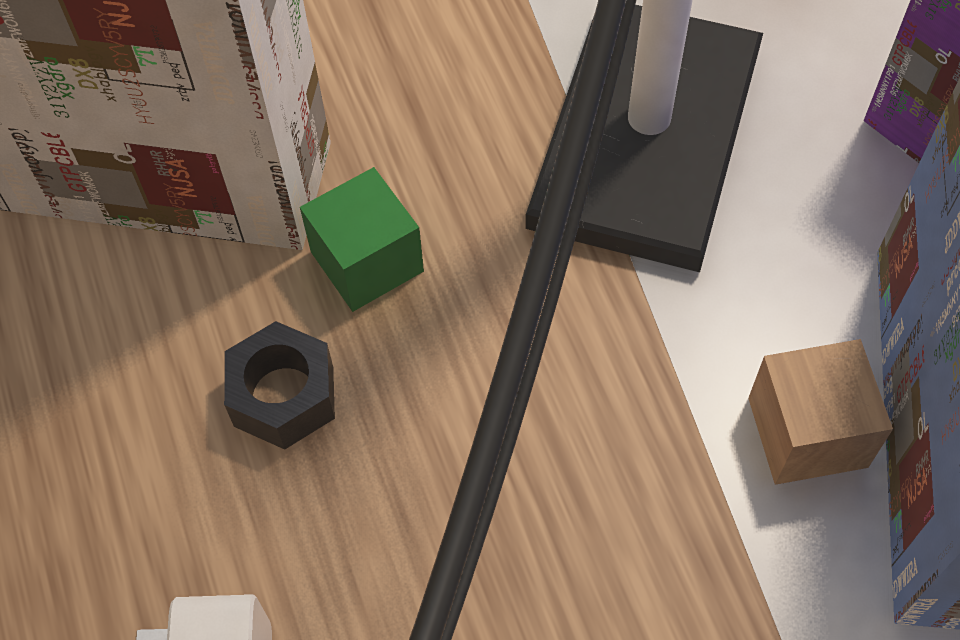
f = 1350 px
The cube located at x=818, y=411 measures 0.048 meters across.
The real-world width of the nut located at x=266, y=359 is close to 0.042 meters.
